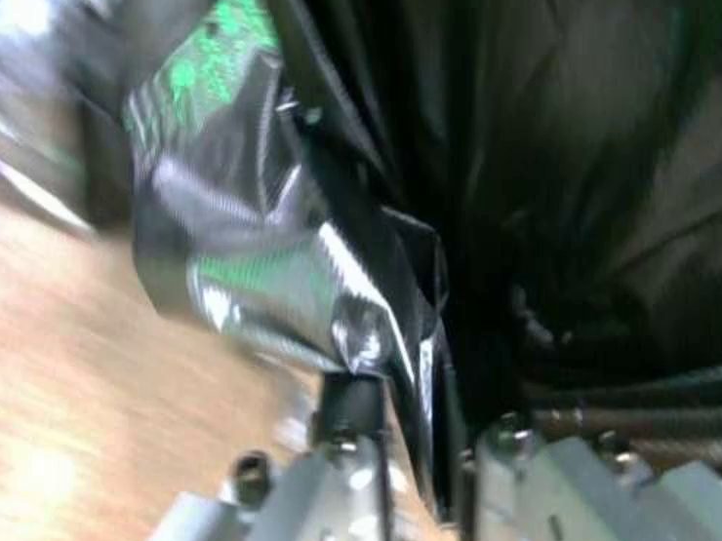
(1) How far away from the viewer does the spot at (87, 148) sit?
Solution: 40.2 centimetres
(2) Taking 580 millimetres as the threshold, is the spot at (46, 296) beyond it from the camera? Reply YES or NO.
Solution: NO
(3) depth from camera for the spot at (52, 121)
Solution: 38.7 centimetres
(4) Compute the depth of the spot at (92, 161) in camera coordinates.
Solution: 40.7 centimetres
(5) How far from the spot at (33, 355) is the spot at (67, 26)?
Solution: 19.7 centimetres
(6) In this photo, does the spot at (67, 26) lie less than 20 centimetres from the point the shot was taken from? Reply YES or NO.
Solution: NO
